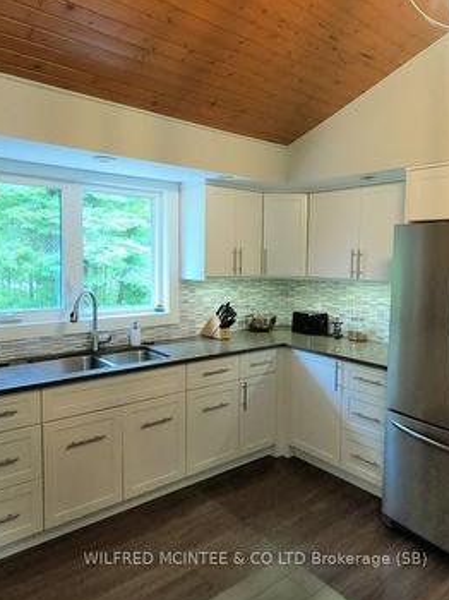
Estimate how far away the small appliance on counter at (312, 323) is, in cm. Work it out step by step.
Opposite edges: (291, 321), (329, 324)
Actual size ~ 32.5 cm
Size in pixels = sqrt((329 - 291)**2 + (324 - 321)**2) = 38 px
Focal length ~ 450 px
Distance = focal length * actual size / size in pixels = 450 * 32.5 / 38 = 384.9 cm
